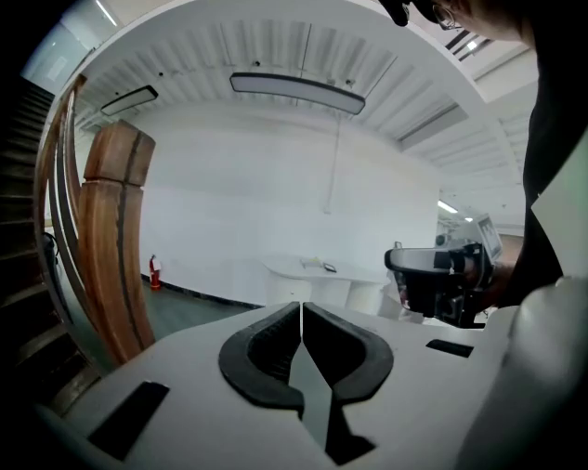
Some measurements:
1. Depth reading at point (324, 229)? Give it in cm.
154
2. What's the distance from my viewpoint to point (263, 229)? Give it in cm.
148
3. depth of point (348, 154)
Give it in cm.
150
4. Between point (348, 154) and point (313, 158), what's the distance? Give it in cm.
45
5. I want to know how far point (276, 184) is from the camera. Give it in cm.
146
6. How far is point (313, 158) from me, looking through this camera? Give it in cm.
147
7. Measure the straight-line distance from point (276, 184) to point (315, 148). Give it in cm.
63
